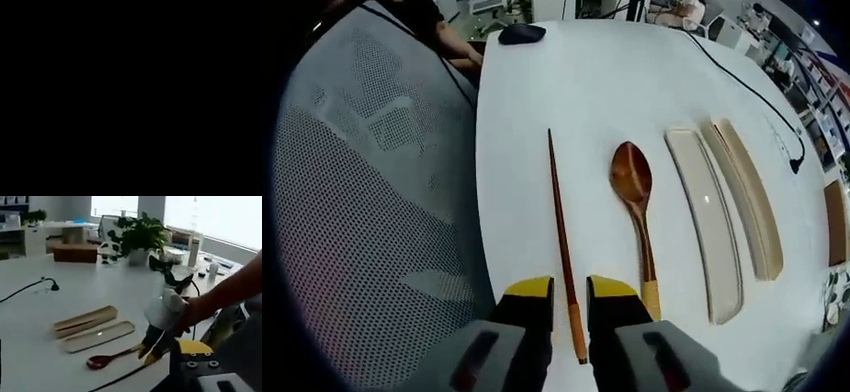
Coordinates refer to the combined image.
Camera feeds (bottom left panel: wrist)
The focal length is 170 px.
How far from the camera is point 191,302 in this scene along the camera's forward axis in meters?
0.354

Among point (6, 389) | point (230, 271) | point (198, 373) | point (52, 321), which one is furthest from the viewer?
point (230, 271)

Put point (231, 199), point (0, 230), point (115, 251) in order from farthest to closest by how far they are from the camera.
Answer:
point (0, 230) > point (231, 199) > point (115, 251)

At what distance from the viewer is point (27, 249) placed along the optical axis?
8.688 ft

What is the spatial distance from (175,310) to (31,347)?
389 millimetres

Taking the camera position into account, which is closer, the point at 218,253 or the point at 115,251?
the point at 115,251

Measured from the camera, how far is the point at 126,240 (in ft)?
3.651

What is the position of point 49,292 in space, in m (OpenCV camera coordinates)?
(-0.359, -0.001, 0.706)

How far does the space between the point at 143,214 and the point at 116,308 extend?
747mm

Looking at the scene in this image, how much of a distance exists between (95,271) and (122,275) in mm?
167

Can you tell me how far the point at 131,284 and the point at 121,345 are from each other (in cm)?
45.8

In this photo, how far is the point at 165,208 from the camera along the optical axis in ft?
9.186

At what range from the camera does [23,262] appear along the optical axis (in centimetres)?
97.7

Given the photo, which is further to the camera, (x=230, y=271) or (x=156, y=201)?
(x=156, y=201)

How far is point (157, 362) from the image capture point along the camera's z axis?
0.455 meters

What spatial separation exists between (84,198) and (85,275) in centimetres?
478.2

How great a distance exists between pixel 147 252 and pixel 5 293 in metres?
0.914

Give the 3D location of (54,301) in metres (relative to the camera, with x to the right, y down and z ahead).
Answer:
(-0.304, 0.038, 0.646)

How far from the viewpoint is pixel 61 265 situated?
1025 millimetres

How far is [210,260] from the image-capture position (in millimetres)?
1620

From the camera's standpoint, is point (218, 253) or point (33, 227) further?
point (33, 227)

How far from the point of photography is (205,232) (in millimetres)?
2473

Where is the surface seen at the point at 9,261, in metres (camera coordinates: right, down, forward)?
(-0.830, -0.201, 0.949)
